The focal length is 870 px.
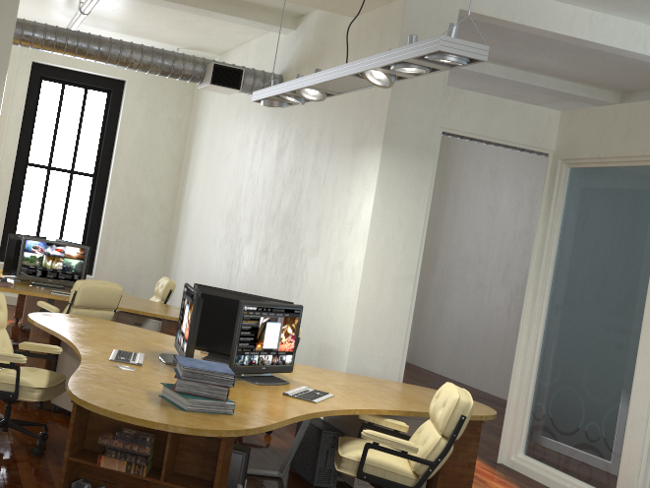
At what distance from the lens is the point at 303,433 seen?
21.9 ft

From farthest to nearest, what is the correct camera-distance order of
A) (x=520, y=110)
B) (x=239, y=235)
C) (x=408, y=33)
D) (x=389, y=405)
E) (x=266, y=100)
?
(x=239, y=235) > (x=520, y=110) > (x=408, y=33) > (x=266, y=100) > (x=389, y=405)

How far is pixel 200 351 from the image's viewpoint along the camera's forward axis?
707cm

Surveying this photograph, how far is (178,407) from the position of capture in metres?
4.74

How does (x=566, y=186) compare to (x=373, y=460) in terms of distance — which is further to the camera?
(x=566, y=186)

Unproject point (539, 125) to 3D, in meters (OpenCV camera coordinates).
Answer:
(1.99, -1.14, 8.85)

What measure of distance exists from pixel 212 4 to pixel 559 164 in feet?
13.9

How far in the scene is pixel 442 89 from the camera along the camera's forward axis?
840 cm

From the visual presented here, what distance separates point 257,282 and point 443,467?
4.27m

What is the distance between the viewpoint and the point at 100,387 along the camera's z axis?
4.85 metres

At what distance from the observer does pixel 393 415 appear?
6.64m

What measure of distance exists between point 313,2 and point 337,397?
14.2 feet

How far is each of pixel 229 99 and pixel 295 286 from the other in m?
4.18

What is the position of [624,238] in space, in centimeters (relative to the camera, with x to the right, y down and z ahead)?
(248, -6, 810)

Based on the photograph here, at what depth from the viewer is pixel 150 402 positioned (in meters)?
4.72

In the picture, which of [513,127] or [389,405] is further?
[513,127]

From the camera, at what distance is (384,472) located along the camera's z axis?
18.1 ft

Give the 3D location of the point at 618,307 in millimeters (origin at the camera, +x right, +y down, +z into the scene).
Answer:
(2404, 521, 8055)

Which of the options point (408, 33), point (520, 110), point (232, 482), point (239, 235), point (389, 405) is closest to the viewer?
point (232, 482)

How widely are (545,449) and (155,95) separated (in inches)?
335

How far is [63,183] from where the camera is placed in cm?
2139

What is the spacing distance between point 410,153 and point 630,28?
267 centimetres

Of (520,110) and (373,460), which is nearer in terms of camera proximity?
(373,460)
